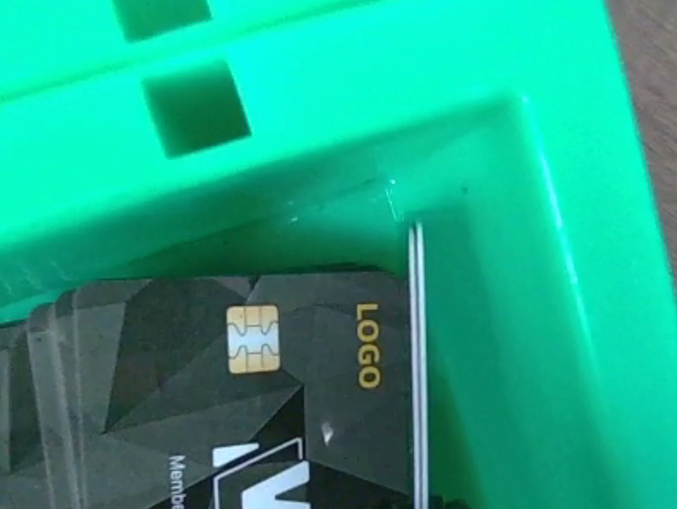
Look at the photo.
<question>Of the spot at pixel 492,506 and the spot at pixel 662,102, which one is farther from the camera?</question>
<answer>the spot at pixel 662,102</answer>
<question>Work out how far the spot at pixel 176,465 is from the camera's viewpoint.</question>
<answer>about 9.4 cm</answer>
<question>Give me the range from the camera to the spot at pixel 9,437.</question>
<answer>about 10.1 cm</answer>
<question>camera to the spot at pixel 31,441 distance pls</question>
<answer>about 10.0 cm</answer>
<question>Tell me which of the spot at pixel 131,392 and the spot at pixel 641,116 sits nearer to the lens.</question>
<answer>the spot at pixel 131,392</answer>
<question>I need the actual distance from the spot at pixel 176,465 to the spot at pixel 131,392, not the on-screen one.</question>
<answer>about 1.2 cm</answer>
